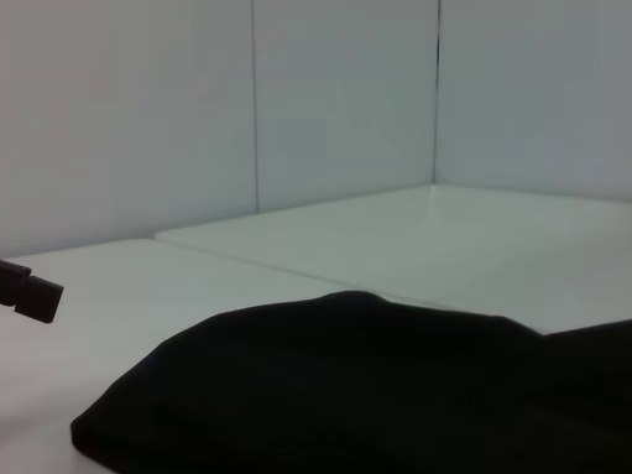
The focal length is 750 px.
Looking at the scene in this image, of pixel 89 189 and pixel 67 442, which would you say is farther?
pixel 89 189

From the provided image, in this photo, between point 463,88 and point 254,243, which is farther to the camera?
point 463,88

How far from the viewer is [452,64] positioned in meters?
1.252

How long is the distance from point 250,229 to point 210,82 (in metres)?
0.199

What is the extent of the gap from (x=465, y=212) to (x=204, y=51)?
1.355 feet

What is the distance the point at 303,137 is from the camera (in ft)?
3.570

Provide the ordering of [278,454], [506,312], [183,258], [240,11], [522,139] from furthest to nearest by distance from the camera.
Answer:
1. [522,139]
2. [240,11]
3. [183,258]
4. [506,312]
5. [278,454]

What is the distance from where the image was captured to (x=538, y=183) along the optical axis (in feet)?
3.871

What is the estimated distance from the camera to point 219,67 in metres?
0.968

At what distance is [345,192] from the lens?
46.03 inches

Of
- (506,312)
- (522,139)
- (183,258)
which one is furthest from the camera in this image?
(522,139)

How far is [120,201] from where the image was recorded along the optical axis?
2.958 feet

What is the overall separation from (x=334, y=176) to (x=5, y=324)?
0.643 meters

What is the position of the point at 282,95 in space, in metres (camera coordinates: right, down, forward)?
(-0.047, -0.198, 1.048)

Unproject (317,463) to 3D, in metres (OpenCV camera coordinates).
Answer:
(0.001, 0.102, 0.342)

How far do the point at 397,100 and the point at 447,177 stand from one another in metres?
0.173

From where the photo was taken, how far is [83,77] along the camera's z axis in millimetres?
844

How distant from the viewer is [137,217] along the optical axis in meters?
0.921

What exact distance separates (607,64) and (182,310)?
76.9 centimetres

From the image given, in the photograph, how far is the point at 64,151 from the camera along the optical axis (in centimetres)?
84.3

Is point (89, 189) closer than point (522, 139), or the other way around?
point (89, 189)

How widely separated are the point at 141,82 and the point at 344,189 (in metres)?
0.386

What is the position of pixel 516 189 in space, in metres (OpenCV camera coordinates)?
(0.326, -0.077, 1.212)
